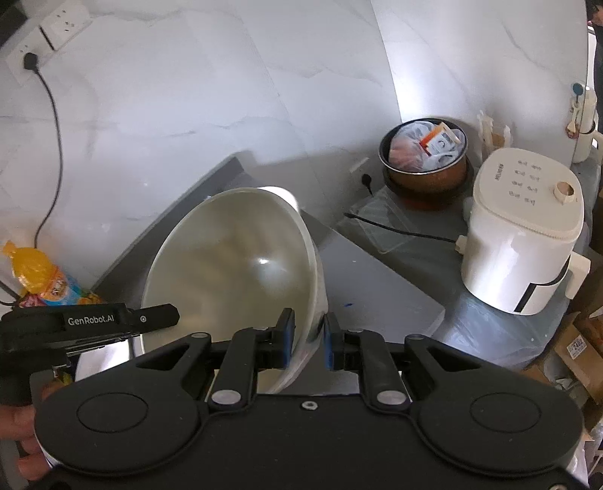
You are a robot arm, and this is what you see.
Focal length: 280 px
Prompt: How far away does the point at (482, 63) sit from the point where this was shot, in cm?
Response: About 48.3 cm.

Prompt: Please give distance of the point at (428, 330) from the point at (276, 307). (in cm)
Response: They're about 18.9 cm apart.

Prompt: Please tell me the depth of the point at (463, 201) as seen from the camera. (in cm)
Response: I'd estimate 60.7 cm.

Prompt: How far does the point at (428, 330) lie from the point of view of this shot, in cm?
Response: Roughly 28.5 cm.

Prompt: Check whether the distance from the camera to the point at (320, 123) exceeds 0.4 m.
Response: Yes

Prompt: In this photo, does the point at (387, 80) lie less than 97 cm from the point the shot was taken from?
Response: Yes

